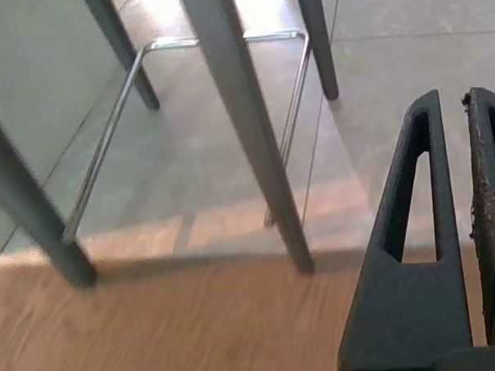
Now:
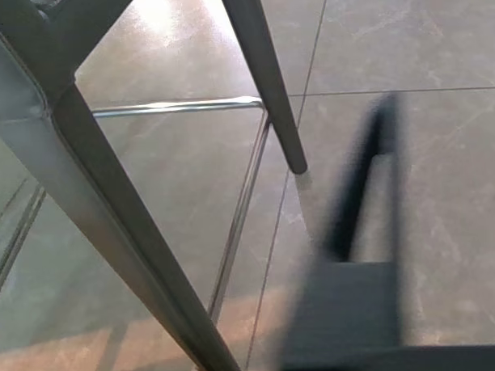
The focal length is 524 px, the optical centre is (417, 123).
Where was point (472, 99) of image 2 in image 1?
[480, 40]
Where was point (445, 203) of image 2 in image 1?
[460, 119]
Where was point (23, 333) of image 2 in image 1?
[107, 221]
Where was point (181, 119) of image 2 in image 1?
hidden
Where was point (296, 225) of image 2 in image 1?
[333, 138]
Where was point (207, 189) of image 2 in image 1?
hidden
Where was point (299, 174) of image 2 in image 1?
[332, 100]
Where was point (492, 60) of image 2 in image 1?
out of view
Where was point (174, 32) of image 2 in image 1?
out of view
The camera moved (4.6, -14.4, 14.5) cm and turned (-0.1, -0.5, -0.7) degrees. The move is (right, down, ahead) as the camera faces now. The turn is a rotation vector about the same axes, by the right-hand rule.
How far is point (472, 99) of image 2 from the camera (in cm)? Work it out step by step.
In image 1: (480, 40)
Lens distortion: small
Without the rotation = (480, 40) rotated by (0.1, 0.5, 0.7) degrees = (486, 40)
Shift in y = 40 − 99 = -59 px
Pixels from centre = 40 − 123 = -83 px
Depth = (focal length × move down − pixels from centre × move ahead) ÷ shift = (524 × (-14.4) − (-83) × 14.5) ÷ (-59) = (-7545.6 − (-1203.5)) ÷ (-59) = -6342.1 ÷ (-59) = 107.5 cm
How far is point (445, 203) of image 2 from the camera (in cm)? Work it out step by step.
In image 1: (460, 119)
Lens distortion: small
Without the rotation = (460, 119) rotated by (0.1, 0.5, 0.7) degrees = (465, 119)
Shift in y = 119 − 203 = -84 px
Pixels from centre = 119 − 123 = -4 px
Depth = (focal length × move down − pixels from centre × move ahead) ÷ shift = (524 × (-14.4) − (-4) × 14.5) ÷ (-84) = (-7545.6 − (-58)) ÷ (-84) = -7487.6 ÷ (-84) = 89.1 cm
